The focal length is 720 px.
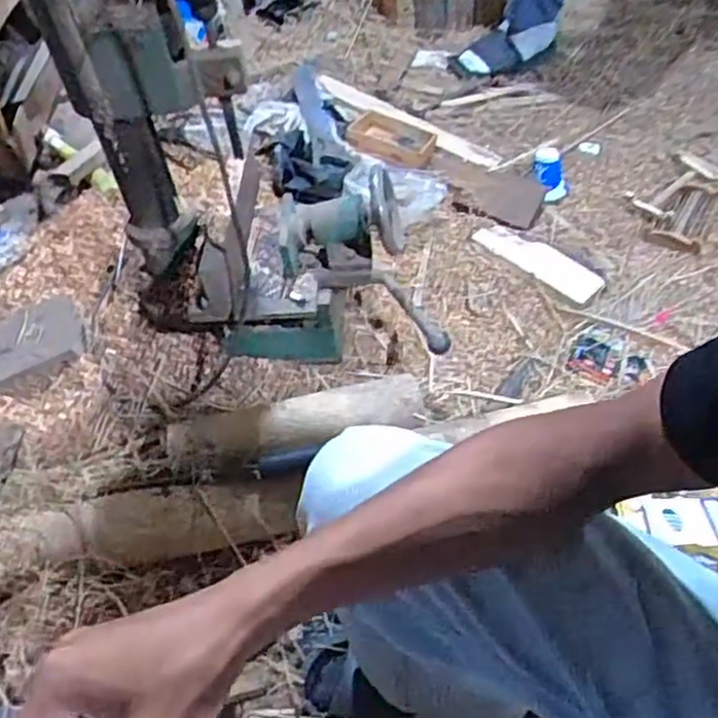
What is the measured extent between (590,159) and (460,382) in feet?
2.24

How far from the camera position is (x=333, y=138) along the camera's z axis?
53.12 inches

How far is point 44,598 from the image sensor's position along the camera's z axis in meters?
0.75

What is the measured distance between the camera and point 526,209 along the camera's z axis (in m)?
1.32

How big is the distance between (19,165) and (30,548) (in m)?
0.87

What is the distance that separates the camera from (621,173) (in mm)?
1426

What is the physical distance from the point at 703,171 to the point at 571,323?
50.2 centimetres

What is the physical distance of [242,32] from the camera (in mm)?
1724

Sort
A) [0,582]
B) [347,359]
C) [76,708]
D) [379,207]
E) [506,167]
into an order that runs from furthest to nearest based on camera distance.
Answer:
[506,167]
[347,359]
[379,207]
[0,582]
[76,708]

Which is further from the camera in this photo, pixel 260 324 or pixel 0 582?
pixel 260 324

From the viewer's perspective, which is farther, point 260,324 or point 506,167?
point 506,167

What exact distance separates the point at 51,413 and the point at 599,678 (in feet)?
2.62

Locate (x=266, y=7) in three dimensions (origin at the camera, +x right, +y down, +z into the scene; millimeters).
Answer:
(-233, -889, 1834)

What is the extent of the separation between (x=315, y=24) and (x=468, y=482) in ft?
5.60

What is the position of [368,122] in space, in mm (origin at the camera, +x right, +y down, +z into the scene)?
(19, -464, 1424)

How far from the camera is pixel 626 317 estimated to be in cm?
115.1

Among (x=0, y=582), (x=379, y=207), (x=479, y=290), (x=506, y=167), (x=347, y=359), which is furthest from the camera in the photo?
(x=506, y=167)

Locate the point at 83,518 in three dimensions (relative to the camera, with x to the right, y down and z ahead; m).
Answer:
(-0.305, 0.177, 0.804)

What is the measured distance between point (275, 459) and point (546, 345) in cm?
50.4

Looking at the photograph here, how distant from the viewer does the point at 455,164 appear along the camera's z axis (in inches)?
55.00

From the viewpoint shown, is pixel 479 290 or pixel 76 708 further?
pixel 479 290

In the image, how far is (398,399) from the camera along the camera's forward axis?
0.90m

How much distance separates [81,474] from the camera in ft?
2.69
